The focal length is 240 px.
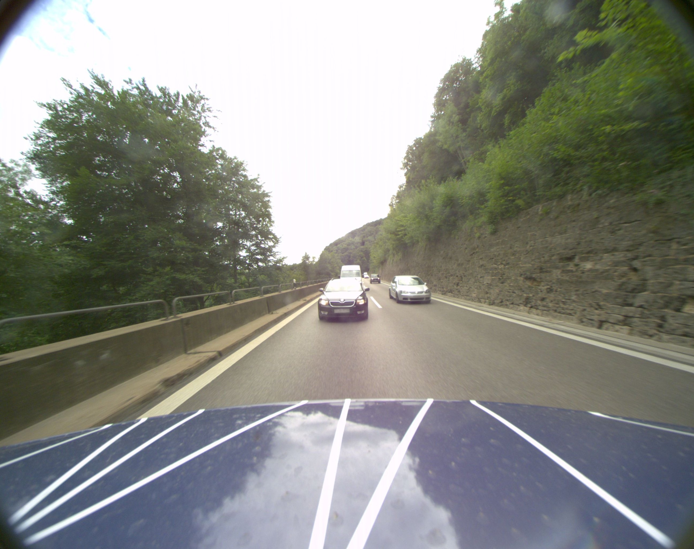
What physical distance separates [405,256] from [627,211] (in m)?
27.0

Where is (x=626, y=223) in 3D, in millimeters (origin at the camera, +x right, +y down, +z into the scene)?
(6601, -1270, 5779)

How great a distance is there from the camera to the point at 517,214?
9.90 meters

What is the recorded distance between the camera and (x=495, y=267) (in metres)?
10.7

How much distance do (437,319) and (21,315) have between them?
18.5 meters

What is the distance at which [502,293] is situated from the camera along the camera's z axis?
9882 millimetres

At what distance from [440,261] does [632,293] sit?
1291 cm

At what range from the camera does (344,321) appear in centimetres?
800

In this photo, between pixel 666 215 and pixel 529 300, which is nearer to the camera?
pixel 666 215

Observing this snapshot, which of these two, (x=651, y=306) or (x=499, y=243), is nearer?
(x=651, y=306)

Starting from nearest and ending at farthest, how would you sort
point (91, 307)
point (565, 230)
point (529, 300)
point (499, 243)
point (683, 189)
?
1. point (683, 189)
2. point (565, 230)
3. point (529, 300)
4. point (499, 243)
5. point (91, 307)

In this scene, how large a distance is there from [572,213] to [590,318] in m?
3.24

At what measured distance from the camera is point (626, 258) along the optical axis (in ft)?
18.3

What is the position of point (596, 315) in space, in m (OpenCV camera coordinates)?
(6.11, 0.94, 6.01)

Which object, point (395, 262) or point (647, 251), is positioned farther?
point (395, 262)

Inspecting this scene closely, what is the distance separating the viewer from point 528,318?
317 inches

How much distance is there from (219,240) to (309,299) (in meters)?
22.1

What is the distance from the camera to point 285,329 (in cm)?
797

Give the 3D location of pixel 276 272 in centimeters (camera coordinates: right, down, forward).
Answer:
(-899, -57, 3053)

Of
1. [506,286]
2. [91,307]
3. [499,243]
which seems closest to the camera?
[506,286]

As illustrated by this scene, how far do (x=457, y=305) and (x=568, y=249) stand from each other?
5.20m

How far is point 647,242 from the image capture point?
528 cm

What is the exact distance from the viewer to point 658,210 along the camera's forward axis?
17.0ft
